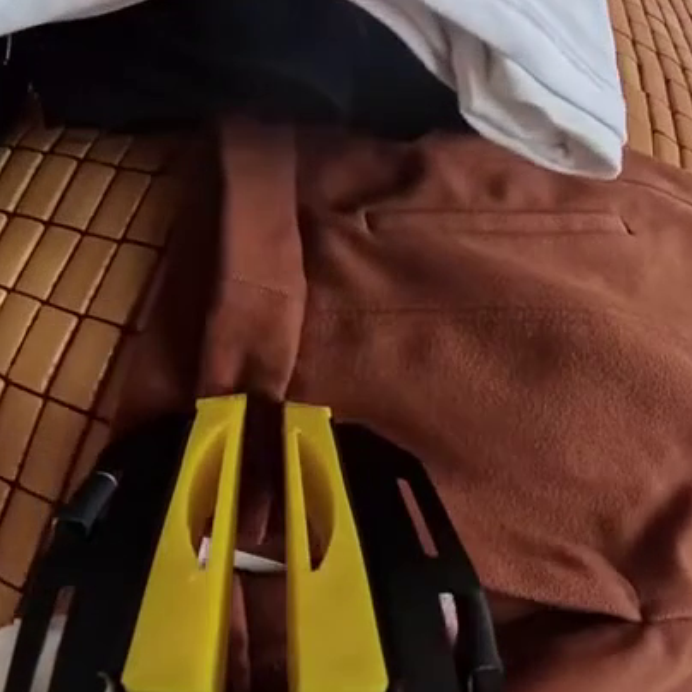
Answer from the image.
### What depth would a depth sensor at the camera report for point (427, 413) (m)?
0.168 m

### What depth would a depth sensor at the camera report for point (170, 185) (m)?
0.213 m

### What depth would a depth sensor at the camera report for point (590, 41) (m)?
0.149 m

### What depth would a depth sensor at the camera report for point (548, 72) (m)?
0.132 m

